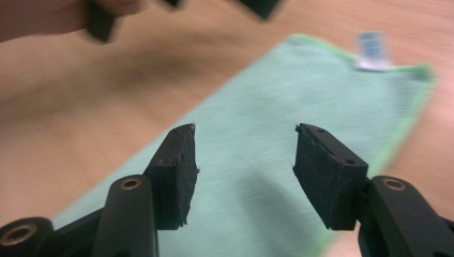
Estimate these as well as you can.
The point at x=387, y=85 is 0.00 m above the table.
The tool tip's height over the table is 0.05 m.
